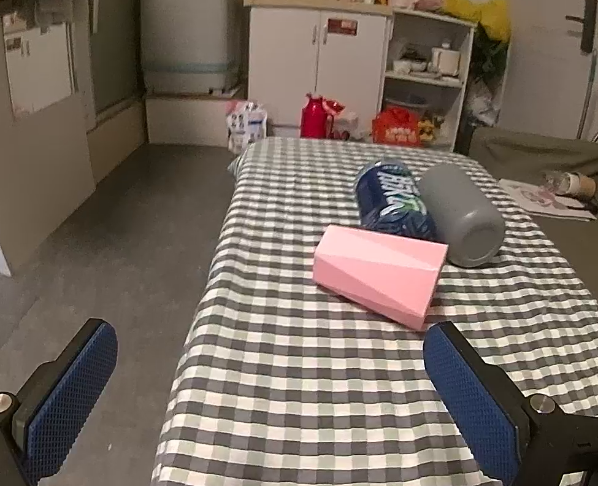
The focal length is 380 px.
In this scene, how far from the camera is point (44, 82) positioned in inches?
39.00

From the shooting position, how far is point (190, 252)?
3.857 feet

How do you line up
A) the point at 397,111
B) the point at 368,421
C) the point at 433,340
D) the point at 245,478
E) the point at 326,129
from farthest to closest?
the point at 397,111, the point at 326,129, the point at 368,421, the point at 245,478, the point at 433,340

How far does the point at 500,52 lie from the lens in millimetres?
1769

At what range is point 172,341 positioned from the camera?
0.87 metres

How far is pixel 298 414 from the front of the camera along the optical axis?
21.8 cm

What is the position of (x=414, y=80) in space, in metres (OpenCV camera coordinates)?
(0.642, -0.865, 1.839)

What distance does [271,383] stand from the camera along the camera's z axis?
237mm

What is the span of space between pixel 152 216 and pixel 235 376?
1221 millimetres

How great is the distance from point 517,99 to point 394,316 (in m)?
2.09

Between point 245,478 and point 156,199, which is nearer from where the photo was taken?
point 245,478

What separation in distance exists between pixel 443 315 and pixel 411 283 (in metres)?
0.07

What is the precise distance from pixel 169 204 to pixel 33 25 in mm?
861

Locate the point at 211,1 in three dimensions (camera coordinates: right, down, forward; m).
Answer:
(-0.406, -1.158, 1.512)

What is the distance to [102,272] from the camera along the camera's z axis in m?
1.04

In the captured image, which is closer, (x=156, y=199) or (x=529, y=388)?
(x=529, y=388)

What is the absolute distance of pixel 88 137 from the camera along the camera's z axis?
54.32 inches

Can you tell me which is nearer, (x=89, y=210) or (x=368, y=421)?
(x=368, y=421)

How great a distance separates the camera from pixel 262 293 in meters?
0.31

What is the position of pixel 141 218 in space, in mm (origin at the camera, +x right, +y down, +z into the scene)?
(-579, -85, 1310)

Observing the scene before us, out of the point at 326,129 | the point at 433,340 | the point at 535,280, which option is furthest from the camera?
the point at 326,129

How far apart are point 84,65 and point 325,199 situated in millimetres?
1377

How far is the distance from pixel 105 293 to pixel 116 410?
39.7 centimetres
